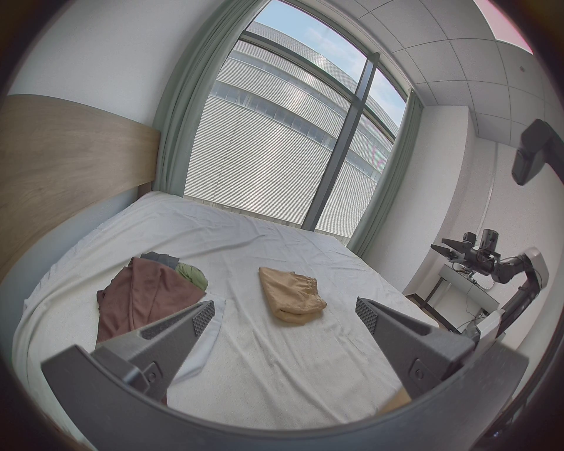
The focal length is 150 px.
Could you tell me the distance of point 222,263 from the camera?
620 millimetres

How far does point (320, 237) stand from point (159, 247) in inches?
55.26

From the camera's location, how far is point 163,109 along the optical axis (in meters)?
0.768

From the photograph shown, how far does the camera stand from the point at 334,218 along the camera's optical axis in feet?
5.975

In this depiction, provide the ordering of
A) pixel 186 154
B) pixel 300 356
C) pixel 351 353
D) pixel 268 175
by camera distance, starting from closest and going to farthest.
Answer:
pixel 300 356 < pixel 351 353 < pixel 186 154 < pixel 268 175

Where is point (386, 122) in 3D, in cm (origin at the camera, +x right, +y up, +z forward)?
(147.6, 147.0, 163.1)

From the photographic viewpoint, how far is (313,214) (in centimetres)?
168.9

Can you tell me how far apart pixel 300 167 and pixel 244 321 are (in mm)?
1452

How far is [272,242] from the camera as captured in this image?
1022 millimetres

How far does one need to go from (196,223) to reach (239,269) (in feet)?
1.454

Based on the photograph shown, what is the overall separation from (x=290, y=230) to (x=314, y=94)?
1.426 m

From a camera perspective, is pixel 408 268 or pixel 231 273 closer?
pixel 231 273

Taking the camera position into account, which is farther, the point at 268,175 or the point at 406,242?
the point at 406,242

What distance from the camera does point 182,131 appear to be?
887 millimetres

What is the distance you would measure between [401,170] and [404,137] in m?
0.470

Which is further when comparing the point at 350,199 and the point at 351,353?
the point at 350,199

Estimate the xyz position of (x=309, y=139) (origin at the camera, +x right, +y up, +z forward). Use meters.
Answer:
(0.276, 0.888, 1.418)

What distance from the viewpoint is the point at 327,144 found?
4.953ft

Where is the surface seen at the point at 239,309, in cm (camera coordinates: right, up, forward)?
(-13.9, -26.8, 44.5)

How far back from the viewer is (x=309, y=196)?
1.693 metres

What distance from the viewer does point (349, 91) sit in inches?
51.03

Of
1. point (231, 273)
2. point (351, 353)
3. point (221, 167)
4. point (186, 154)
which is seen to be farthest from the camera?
point (221, 167)

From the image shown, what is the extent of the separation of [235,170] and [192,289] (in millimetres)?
1138
